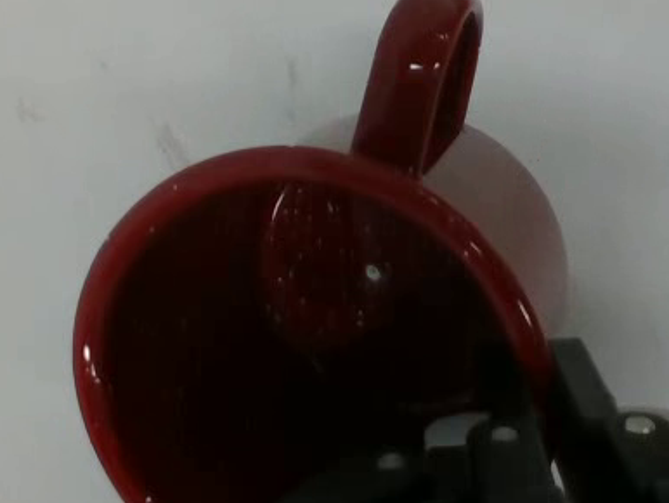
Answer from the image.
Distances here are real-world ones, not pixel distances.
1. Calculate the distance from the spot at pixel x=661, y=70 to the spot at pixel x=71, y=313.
8.0 in
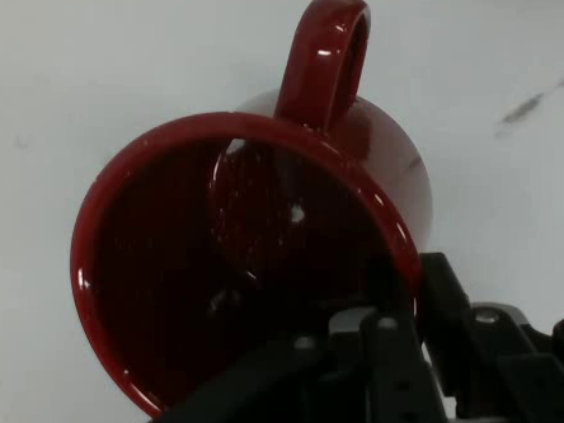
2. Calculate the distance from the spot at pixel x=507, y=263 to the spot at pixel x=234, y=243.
5.8 in
